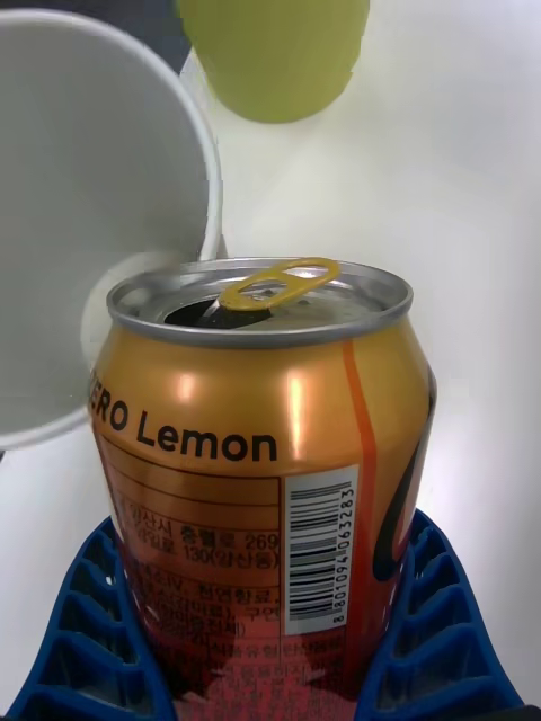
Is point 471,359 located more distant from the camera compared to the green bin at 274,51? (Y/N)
Y.
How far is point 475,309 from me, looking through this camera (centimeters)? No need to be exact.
I'd say 41 centimeters.
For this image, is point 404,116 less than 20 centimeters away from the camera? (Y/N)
N.
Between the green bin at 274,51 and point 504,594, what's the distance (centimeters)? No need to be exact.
approx 49 centimeters
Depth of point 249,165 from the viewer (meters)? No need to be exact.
0.45 meters.
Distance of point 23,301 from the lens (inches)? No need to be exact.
13 inches, roughly.
